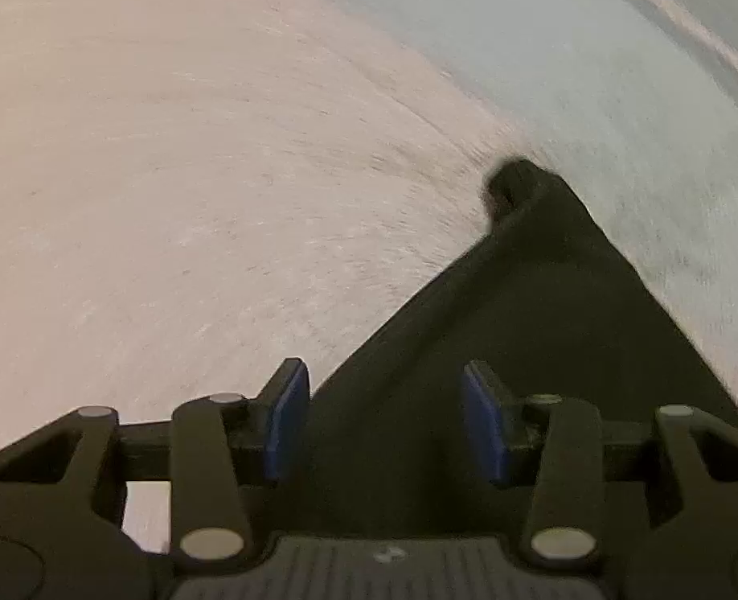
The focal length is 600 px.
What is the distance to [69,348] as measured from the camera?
269 mm

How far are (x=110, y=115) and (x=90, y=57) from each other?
0.055 metres

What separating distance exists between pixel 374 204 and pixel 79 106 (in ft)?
0.629

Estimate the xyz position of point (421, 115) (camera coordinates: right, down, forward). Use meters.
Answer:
(0.031, -0.110, 0.348)

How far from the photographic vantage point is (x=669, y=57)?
1.326ft

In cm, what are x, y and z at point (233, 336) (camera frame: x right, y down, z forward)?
(-6.5, 1.8, 28.4)

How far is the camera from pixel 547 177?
0.321 meters

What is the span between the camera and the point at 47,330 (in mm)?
271

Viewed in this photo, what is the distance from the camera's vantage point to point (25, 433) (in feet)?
0.821

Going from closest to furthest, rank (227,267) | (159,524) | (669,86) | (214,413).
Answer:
(214,413) < (159,524) < (227,267) < (669,86)

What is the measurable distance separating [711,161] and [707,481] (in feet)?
1.235

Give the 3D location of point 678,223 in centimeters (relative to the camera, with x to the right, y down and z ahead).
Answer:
(19.5, -4.6, 34.2)

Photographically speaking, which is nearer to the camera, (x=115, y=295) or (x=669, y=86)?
(x=115, y=295)

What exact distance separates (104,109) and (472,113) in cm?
22.6

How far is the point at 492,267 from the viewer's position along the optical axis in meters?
0.279

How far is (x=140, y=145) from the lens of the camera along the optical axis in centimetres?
31.7

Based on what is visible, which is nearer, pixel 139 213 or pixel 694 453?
pixel 694 453

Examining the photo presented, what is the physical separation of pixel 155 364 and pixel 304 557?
0.229 metres

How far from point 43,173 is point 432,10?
0.918 feet

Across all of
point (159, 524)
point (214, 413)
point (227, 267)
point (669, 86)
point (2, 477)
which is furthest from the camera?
point (669, 86)

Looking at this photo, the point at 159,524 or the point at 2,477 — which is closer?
the point at 2,477

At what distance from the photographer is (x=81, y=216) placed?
0.296m

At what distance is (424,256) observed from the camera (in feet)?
1.027
